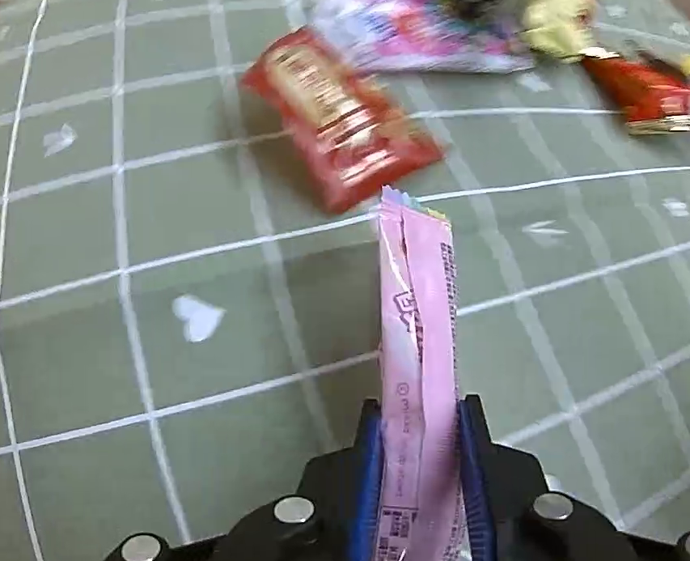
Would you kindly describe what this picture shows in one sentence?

A black and blue gripper is grasping a narrow pink packet over a green cloth with white lines and heart shapes, while red and other colourful wrapped items lie further back.

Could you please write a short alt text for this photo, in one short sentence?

A gripper holds a slim pink packet above a green checked cloth with other colourful packets nearby.

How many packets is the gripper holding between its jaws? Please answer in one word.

One

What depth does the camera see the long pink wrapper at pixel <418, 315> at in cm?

12.0 cm.

